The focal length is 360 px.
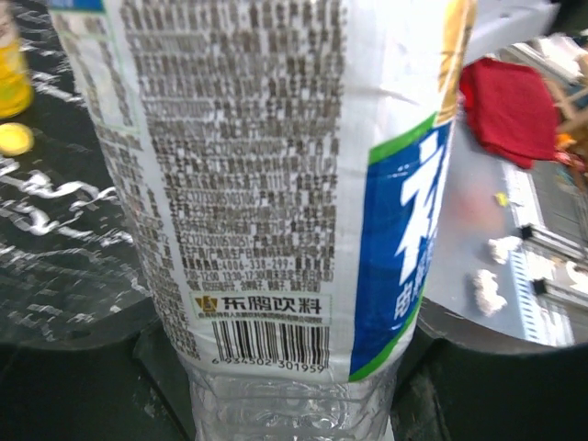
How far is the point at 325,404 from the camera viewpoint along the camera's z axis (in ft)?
0.279

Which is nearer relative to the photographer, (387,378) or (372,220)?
(372,220)

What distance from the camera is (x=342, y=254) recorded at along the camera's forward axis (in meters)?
0.064

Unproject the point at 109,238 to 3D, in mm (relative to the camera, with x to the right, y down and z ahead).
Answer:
(-190, 15, 366)

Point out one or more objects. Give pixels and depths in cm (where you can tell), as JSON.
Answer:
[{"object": "yellow bottle", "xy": [10, 64]}, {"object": "loose yellow cap", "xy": [14, 138], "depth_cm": 35.7}]

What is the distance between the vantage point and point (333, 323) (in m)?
0.072

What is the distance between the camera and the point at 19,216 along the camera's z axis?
0.338 meters

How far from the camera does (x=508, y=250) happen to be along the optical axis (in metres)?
0.626

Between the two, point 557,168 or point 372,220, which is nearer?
point 372,220

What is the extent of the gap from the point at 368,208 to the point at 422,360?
1.68 inches

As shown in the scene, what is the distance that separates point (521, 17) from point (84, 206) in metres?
0.470

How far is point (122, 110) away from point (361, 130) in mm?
36

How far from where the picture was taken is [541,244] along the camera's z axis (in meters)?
0.686

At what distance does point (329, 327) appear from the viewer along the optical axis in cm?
7.3

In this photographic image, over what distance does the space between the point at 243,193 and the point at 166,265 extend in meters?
0.022

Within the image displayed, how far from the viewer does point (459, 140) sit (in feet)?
2.402

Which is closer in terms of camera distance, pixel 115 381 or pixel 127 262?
pixel 115 381

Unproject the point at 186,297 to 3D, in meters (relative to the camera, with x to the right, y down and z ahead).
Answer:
(-0.021, 0.015, 0.071)
